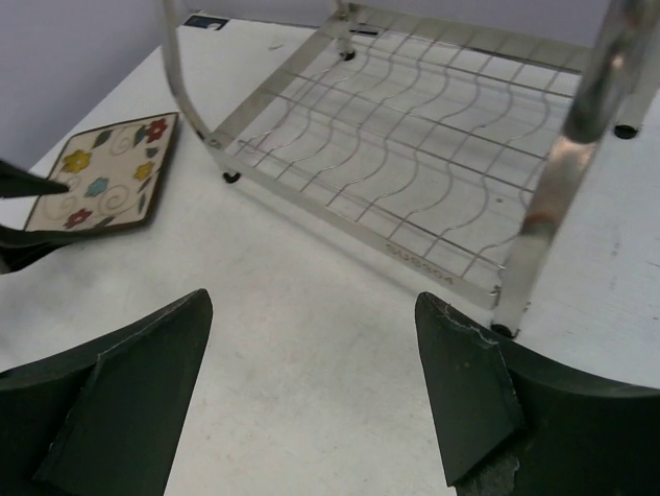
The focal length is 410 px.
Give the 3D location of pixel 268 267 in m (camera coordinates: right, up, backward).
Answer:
(-0.068, -0.022, -0.455)

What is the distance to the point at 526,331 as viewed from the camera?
34.9 cm

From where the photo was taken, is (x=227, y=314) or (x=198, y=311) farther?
(x=227, y=314)

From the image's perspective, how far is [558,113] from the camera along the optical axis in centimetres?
45.9

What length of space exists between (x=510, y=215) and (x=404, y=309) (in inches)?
5.71

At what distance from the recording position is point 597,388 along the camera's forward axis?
0.06 metres

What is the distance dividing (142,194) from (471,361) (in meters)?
0.55

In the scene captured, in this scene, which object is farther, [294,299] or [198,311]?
[294,299]

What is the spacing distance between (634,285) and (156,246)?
1.679 ft

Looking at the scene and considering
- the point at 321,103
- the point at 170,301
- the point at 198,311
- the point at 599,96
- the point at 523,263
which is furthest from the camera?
the point at 321,103

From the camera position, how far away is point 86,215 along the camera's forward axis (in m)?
0.57

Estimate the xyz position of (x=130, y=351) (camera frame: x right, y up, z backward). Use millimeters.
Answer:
(-44, -23, -89)

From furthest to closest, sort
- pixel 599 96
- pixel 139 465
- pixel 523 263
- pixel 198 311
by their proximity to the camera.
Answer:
pixel 523 263 → pixel 599 96 → pixel 198 311 → pixel 139 465

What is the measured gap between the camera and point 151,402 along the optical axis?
0.327 feet

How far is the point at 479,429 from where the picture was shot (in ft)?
0.28

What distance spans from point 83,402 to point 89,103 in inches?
34.07

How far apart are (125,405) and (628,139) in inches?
19.95

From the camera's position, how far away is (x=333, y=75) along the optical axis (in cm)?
59.8

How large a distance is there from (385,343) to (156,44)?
788mm

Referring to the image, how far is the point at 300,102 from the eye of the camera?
0.58 m

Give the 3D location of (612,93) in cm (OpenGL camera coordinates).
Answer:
(12.6, 6.9, -18.2)

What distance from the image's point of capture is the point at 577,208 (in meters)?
0.40

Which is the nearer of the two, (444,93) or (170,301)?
(170,301)
